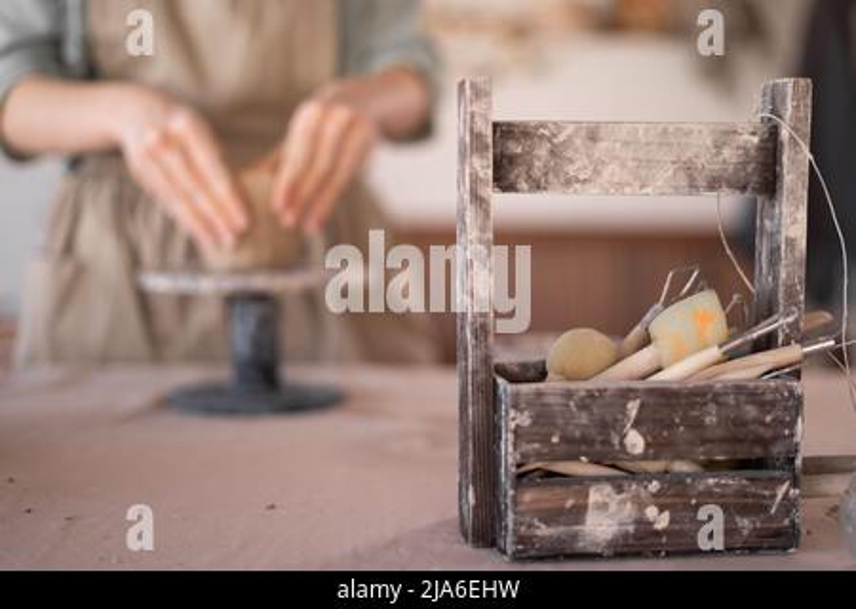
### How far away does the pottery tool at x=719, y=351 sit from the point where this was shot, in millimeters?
1114 mm

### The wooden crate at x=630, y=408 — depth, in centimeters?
109.3 cm

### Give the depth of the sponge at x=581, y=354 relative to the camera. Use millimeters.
1138 mm

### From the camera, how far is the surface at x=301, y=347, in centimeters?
211.0 cm

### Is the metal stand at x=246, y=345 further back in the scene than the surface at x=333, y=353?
no

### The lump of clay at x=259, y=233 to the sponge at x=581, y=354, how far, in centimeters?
61.5 cm

